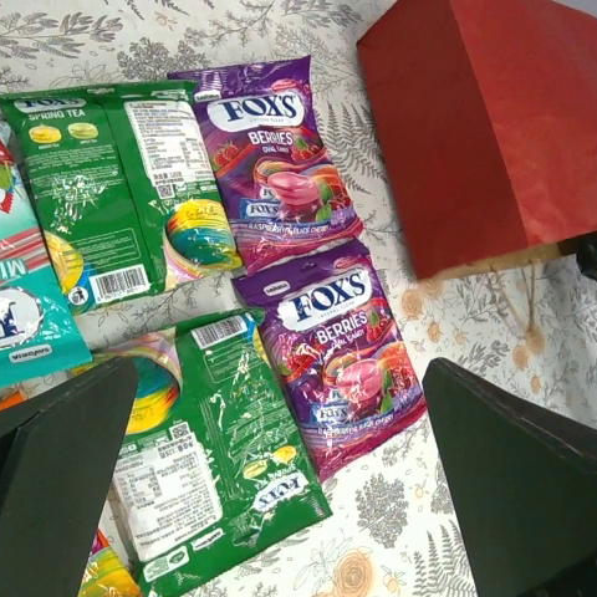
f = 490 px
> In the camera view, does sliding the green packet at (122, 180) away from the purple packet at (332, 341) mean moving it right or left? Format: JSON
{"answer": "left"}
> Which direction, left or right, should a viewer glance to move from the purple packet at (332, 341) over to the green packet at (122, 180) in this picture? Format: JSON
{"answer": "left"}
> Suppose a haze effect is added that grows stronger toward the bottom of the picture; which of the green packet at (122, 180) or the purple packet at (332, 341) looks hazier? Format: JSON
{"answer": "the purple packet"}
